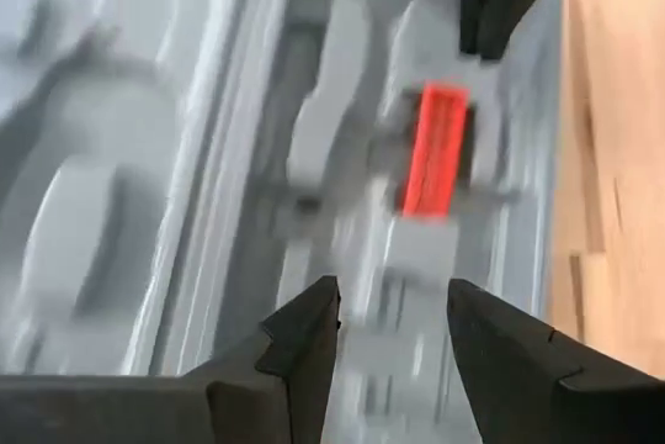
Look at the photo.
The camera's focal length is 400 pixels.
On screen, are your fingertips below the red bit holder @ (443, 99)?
yes
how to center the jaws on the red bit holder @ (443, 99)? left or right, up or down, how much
right 1.0 inches and up 1.9 inches
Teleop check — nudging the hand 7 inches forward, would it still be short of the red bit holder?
no
